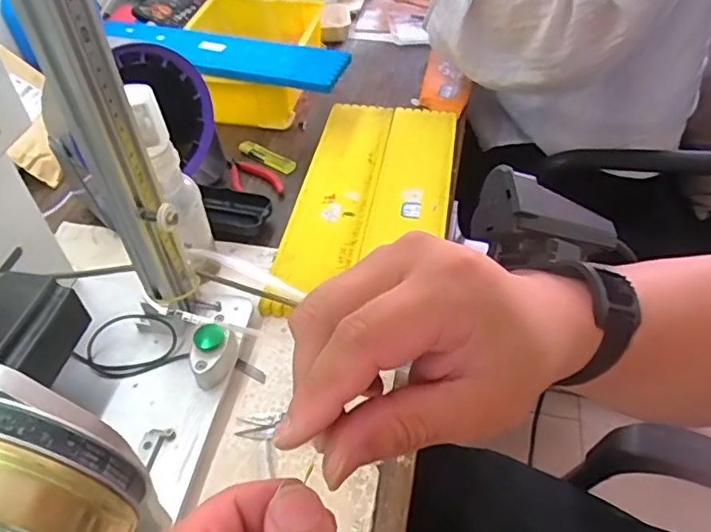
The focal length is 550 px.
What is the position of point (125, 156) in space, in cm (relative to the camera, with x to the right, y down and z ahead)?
(-15.0, -7.2, 36.2)

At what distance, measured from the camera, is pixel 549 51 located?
23.94 inches

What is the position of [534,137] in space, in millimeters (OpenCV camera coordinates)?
(276, -199, 854)

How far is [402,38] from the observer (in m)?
0.862

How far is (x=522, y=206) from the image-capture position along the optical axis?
0.279 meters

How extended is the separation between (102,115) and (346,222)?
11.44 inches

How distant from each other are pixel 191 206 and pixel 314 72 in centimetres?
24.6

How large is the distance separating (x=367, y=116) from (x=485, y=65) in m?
0.155

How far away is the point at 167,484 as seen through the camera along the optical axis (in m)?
0.389

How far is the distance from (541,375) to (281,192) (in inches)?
17.76

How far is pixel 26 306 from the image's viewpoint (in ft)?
1.212

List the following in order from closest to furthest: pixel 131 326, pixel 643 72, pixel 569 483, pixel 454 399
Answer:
pixel 454 399 → pixel 131 326 → pixel 569 483 → pixel 643 72

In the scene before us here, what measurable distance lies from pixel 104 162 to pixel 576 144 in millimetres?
705

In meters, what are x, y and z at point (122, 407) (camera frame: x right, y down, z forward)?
(-0.183, 0.111, 0.436)

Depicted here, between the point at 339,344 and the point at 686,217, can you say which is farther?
the point at 686,217

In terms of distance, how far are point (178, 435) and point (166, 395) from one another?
3.8cm

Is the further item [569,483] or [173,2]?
[173,2]

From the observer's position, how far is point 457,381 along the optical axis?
204 mm

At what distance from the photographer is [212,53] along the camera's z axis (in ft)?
2.236

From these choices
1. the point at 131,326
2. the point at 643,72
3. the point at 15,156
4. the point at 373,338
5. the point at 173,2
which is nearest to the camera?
the point at 373,338

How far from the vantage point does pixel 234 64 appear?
664 mm

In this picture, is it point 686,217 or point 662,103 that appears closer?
point 662,103

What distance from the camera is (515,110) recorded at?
0.844m
